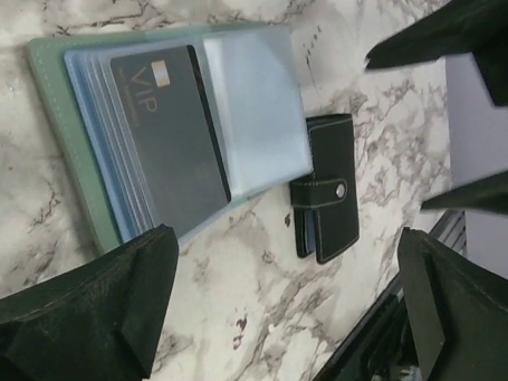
How far must the arm move sideways so the gripper is aligned with the dark VIP card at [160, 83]?
60 mm to the left to line up with the dark VIP card.
Which way to the card holder at [323, 196] from the tool tip, left or right?
Hmm, right.
fingertips to the green cover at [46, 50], forward component along the tool axis only?
Still 66 mm.
Tell me the sideways distance I'd have to cover to line up with the green cover.
94 mm to the left.
Quick one: depth of the dark VIP card?
199 mm from the camera.
